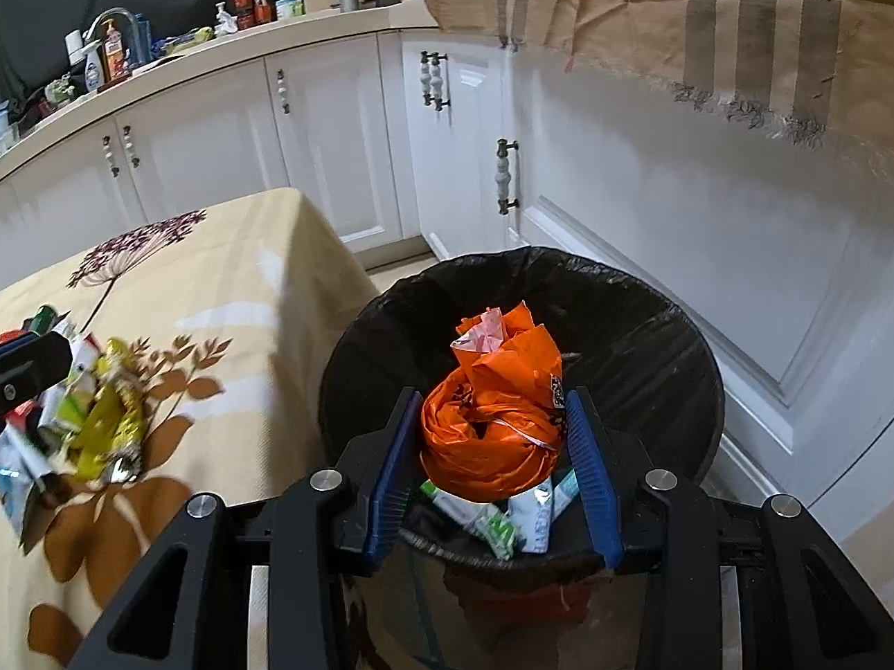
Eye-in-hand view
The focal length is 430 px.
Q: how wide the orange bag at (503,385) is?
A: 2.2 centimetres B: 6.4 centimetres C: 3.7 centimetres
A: C
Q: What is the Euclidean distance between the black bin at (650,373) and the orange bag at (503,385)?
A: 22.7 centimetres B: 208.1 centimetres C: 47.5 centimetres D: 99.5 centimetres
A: A
